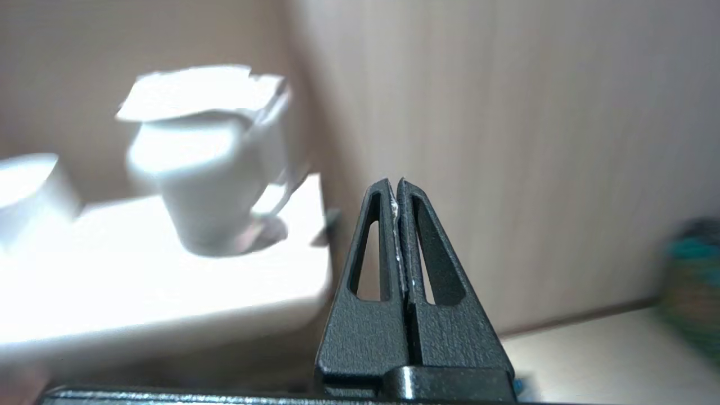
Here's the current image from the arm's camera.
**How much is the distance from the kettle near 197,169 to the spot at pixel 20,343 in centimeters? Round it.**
27 centimeters

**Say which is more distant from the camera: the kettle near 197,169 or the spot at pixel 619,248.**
the spot at pixel 619,248

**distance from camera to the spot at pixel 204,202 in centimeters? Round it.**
39 centimeters

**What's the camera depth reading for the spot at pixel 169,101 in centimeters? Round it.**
34 centimeters

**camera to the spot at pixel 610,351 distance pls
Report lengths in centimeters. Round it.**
111 centimeters

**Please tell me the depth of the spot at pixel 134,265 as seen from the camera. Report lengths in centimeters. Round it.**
43 centimeters

